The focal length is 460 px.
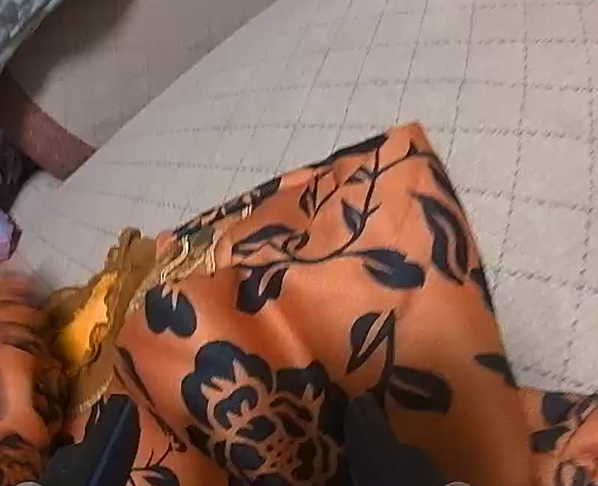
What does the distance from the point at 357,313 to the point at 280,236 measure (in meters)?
0.056

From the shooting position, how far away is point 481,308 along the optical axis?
0.141 m

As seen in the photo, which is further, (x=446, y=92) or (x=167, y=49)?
(x=167, y=49)

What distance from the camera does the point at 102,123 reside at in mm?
509

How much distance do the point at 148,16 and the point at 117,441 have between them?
0.472 meters

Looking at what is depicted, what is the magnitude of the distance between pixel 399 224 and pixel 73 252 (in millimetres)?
327

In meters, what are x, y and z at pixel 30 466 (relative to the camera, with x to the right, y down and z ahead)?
(-0.143, 0.120, 0.197)

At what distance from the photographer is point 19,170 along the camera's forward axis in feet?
1.910

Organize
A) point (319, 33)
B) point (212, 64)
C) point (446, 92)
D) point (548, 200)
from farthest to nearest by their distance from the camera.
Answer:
point (212, 64) > point (319, 33) > point (446, 92) > point (548, 200)

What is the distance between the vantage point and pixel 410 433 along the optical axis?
126mm

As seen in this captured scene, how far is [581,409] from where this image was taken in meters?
0.110

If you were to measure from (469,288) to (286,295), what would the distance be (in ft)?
0.226

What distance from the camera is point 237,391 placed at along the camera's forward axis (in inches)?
5.95

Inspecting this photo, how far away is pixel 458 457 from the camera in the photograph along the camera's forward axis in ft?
0.371

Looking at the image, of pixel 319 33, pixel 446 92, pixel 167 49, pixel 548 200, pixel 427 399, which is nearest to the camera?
pixel 427 399

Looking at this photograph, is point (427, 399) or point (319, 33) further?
point (319, 33)

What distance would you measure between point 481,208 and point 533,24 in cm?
12.3

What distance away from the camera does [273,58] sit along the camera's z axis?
0.350m

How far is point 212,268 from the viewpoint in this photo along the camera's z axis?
0.676ft

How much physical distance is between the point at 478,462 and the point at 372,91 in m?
0.210

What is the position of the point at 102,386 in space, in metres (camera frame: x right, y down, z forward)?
(-0.113, 0.083, 0.242)

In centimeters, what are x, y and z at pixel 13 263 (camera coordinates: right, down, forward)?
(-34.2, 2.0, 48.2)

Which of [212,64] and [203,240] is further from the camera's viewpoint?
[212,64]
